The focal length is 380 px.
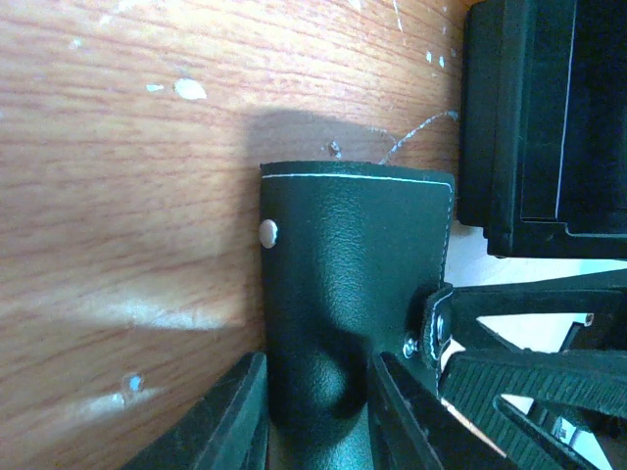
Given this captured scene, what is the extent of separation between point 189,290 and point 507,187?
0.433 feet

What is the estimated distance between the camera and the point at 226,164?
0.07m

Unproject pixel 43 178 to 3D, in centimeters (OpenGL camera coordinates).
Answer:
(-3.7, 0.8, -5.3)

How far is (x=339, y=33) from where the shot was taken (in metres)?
0.09

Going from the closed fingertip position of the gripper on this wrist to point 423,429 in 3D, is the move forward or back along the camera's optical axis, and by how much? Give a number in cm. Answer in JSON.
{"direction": "back", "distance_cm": 3.6}

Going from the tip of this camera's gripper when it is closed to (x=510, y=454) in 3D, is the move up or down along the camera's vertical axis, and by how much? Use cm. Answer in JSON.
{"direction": "down", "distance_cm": 2.4}

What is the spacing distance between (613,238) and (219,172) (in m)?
0.14

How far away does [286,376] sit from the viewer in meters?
0.08

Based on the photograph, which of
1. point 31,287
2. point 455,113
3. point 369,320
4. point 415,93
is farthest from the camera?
point 455,113

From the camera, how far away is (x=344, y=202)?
8.1 centimetres

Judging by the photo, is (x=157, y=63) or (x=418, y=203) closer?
(x=157, y=63)

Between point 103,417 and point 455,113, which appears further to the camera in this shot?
point 455,113

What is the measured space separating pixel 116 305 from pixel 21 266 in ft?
0.05

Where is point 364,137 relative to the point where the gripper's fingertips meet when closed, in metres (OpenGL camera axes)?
(0.014, 0.062, -0.011)

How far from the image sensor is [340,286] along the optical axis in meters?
0.08

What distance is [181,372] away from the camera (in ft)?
0.24

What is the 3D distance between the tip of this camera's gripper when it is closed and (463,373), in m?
0.04

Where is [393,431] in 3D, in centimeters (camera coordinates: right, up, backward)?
(1.5, -3.6, -7.1)

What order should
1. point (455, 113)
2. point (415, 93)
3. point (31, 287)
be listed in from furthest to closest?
point (455, 113), point (415, 93), point (31, 287)

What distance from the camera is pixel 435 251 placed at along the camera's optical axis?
111 millimetres

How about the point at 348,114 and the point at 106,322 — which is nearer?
the point at 106,322

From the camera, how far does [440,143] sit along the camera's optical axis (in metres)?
0.14

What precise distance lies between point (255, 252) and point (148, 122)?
3.3cm

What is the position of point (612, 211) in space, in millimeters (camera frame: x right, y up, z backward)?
(111, 9, -140)

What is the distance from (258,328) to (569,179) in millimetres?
129

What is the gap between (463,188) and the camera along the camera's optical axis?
0.17 meters
